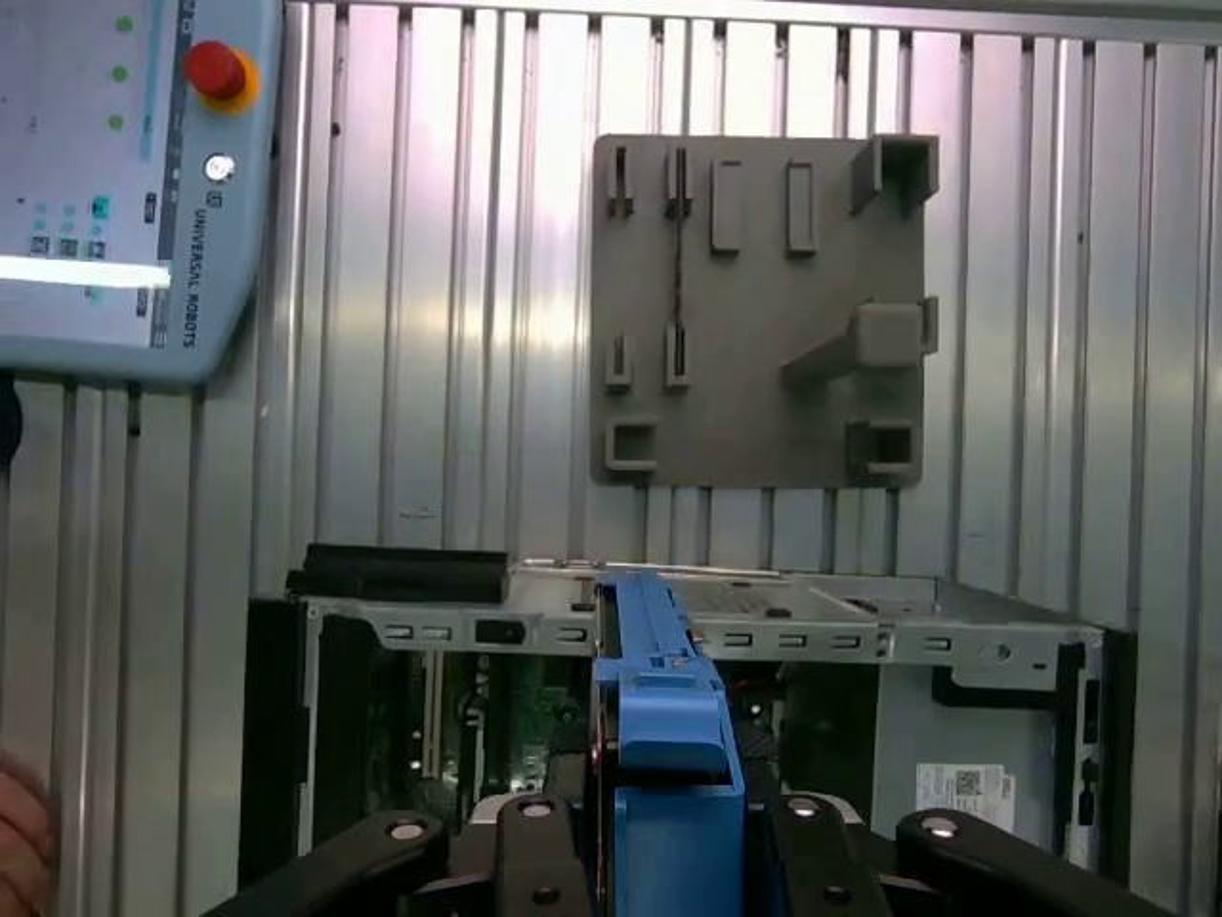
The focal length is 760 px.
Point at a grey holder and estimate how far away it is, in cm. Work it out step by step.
Location: (766, 316)
Opposite edges: (763, 140), (763, 486)
Size in pixels = 486 - 140 = 346 px
True size ~ 21.5 cm
Depth = focal length * true size / size in pixels = 760 * 21.5 / 346 = 47.2 cm
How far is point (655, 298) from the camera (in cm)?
47.0
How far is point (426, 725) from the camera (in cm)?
44.7
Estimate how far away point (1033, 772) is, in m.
0.319
